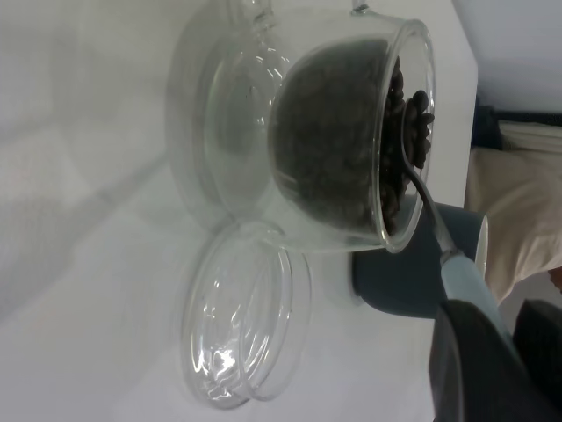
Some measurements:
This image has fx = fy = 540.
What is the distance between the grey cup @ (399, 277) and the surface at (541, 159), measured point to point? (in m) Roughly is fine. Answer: 0.93 m
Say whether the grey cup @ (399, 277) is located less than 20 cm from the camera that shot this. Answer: no
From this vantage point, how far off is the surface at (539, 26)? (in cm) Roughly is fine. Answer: 76 cm
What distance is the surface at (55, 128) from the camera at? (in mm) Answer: 164 mm
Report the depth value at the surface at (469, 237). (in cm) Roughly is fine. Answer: 39 cm
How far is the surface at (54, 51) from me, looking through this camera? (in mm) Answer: 161 mm
